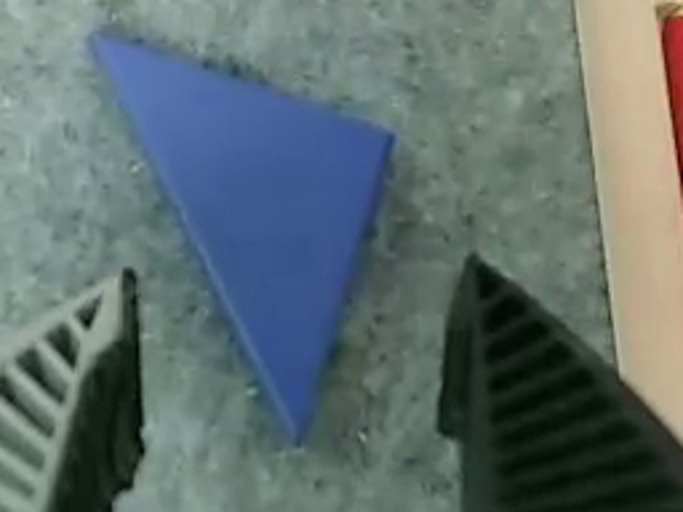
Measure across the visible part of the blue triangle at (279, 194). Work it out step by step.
Physical size: about 3.3 cm
Opposite edges: (191, 239), (391, 138)
Size in the image = sqrt((391 - 191)^2 + (239 - 138)^2) = 224 px
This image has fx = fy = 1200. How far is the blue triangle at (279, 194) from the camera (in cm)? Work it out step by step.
Depth = focal length * physical size / size in the image = 1200 * 3.3 / 224 = 17.7 cm
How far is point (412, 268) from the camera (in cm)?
18.6
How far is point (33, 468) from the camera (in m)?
0.10
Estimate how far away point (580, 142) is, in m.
0.20
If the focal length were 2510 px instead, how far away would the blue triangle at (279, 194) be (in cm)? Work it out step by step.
Depth = focal length * physical size / size in the image = 2510 * 3.3 / 224 = 37.0 cm
